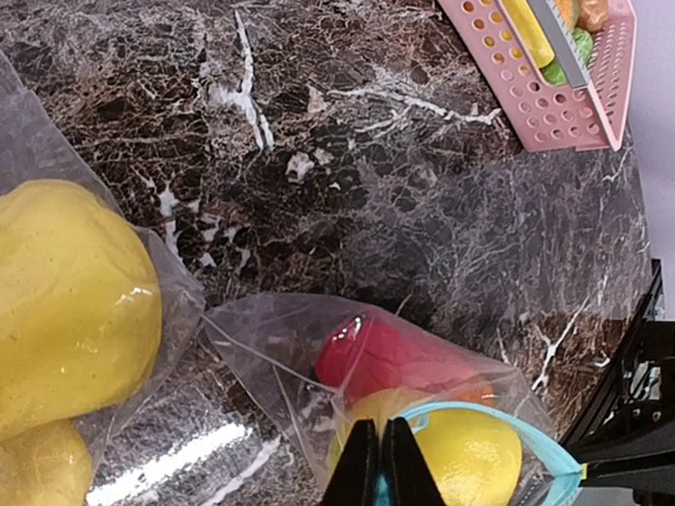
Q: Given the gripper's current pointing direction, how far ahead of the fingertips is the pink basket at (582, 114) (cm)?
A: 21.6 cm
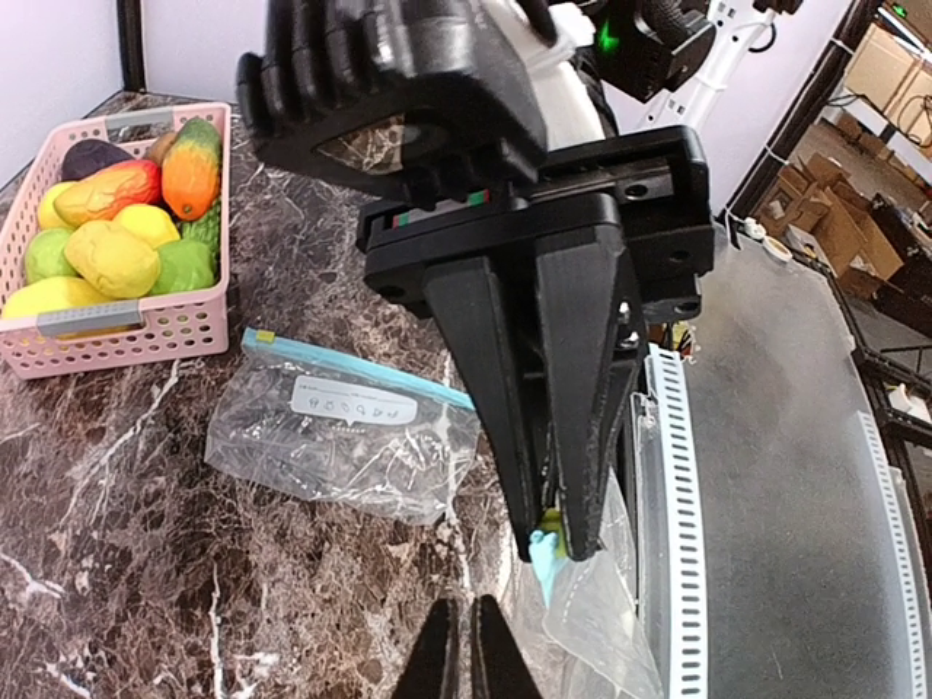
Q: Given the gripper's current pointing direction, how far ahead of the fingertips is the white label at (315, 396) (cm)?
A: 23.5 cm
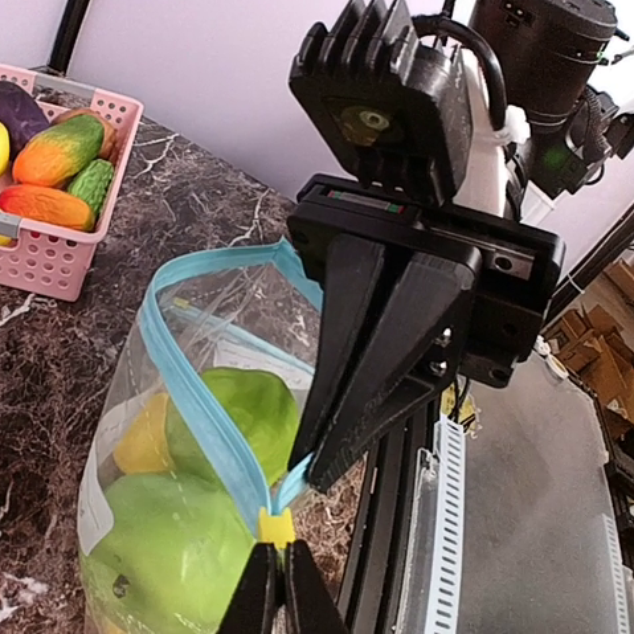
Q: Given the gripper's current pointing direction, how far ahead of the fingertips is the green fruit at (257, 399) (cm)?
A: 11.3 cm
